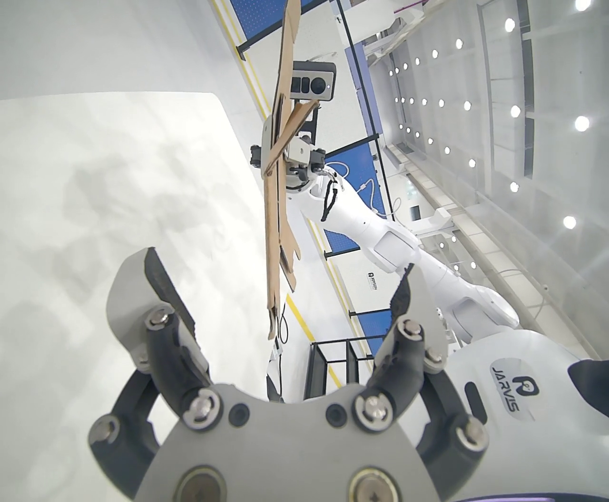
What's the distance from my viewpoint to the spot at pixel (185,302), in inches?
14.1 inches
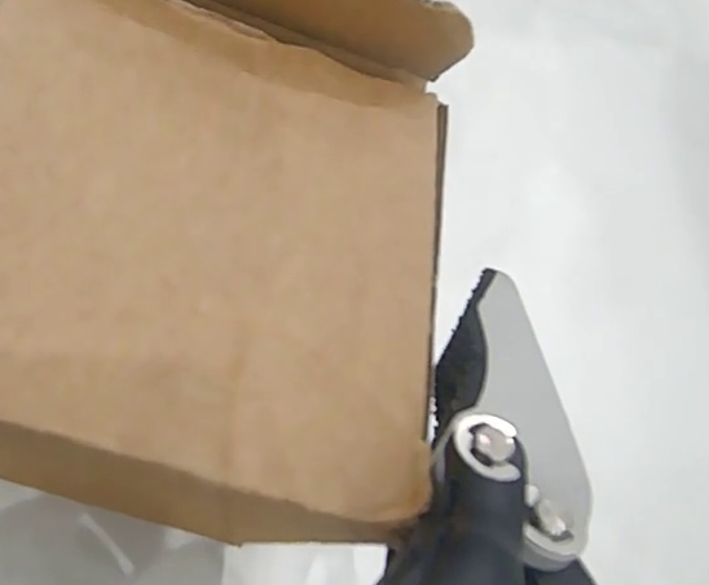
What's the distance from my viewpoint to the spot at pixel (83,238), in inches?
3.0 inches
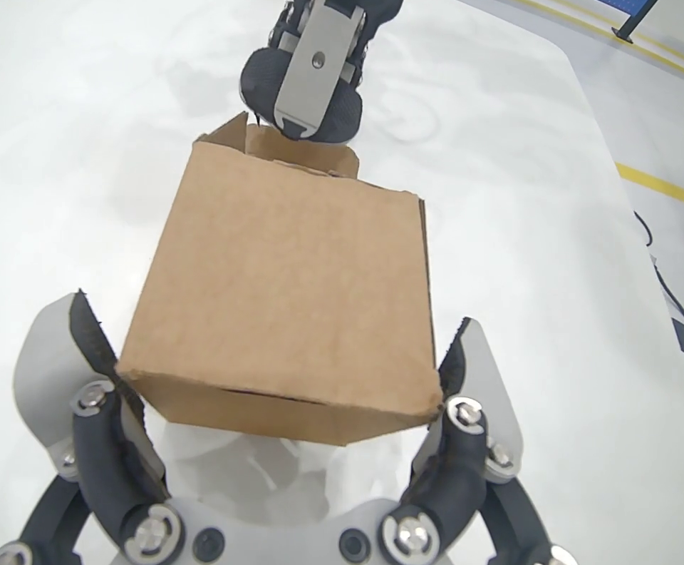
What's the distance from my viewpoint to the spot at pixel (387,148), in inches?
10.8 inches
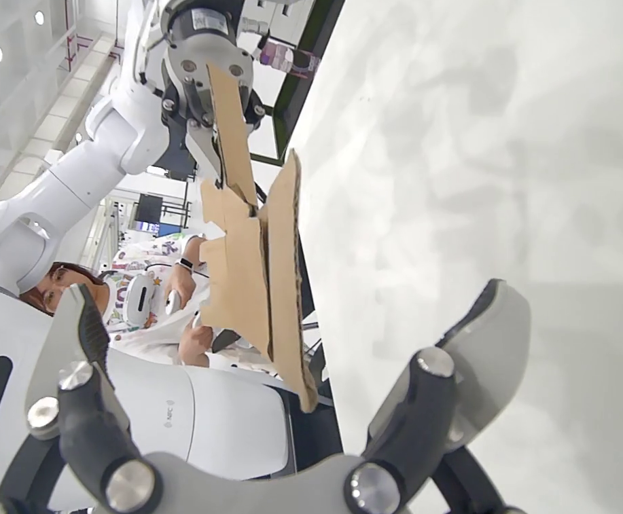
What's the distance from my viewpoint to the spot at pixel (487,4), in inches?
10.7 inches
